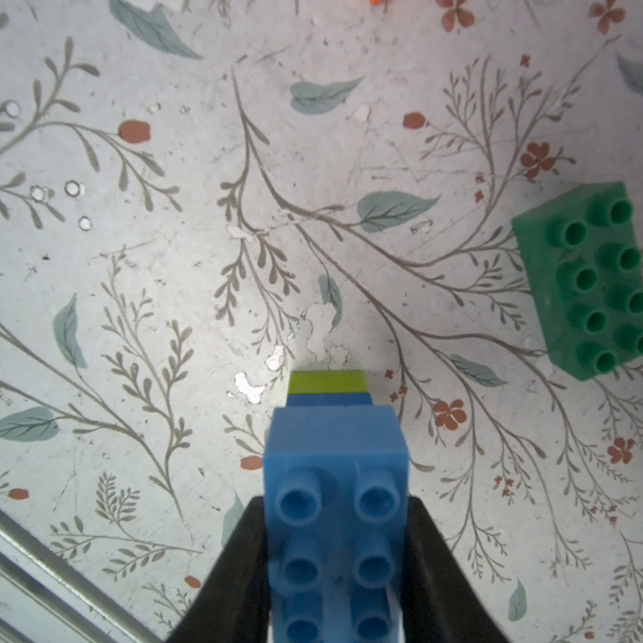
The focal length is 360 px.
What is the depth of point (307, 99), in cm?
13.0
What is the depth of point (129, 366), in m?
0.150
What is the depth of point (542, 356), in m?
0.160
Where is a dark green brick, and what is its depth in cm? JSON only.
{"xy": [576, 235], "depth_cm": 12.6}
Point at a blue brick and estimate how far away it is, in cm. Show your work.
Position in the image: (337, 458)
Endpoints: (266, 524), (405, 524)
Apparent span = 405 - 266 = 139 px
Actual span ~ 2.9 cm
Distance from the camera = focal length * actual span / apparent span = 360 * 2.9 / 139 = 7.5 cm
